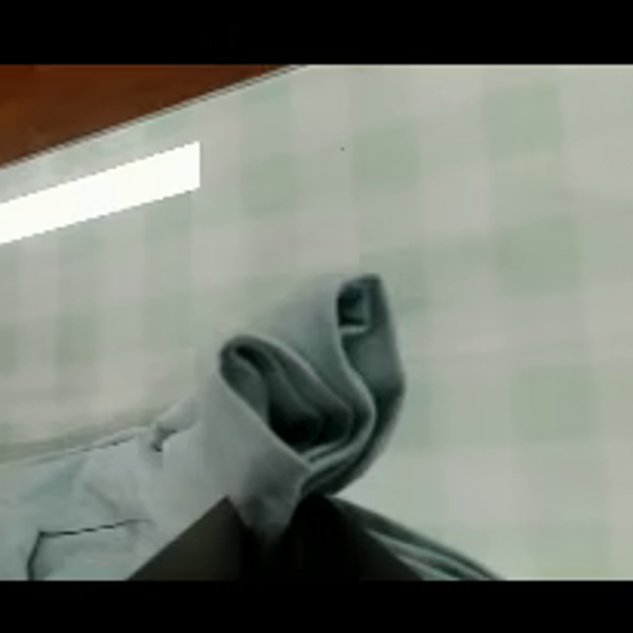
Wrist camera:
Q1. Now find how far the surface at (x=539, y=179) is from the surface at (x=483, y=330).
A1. About 8.3 cm.

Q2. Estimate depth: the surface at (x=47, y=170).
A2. About 53.5 cm.

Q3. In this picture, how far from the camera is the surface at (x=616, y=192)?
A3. About 36.6 cm.

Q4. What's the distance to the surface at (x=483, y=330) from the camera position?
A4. About 37.6 cm.

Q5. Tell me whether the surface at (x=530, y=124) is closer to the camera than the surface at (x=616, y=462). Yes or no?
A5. No.

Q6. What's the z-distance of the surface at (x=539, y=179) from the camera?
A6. About 38.3 cm.

